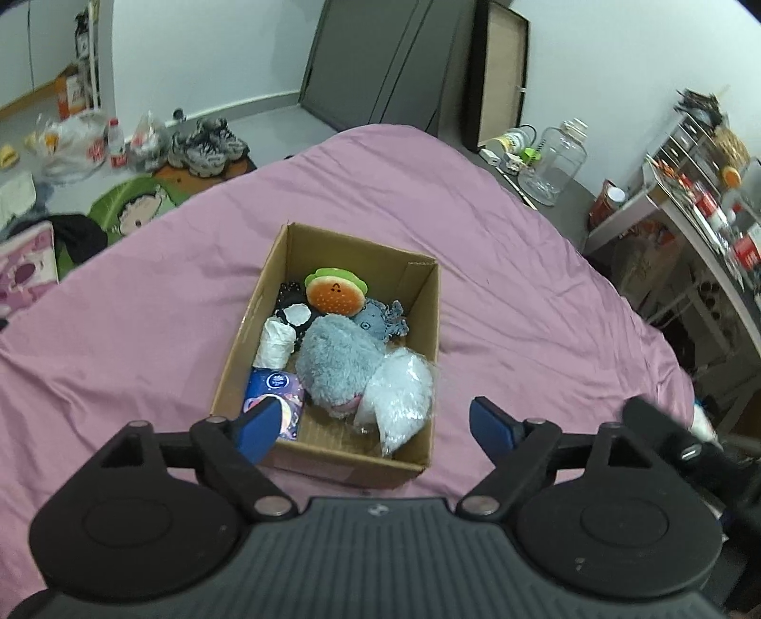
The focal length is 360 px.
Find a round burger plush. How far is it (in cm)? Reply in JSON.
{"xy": [334, 291], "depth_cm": 34.1}
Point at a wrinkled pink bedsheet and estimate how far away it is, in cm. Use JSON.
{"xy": [133, 338], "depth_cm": 30.0}
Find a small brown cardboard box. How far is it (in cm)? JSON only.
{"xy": [342, 461], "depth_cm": 22.2}
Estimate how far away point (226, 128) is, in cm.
107.4
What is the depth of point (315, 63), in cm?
132.7
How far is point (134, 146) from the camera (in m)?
0.916
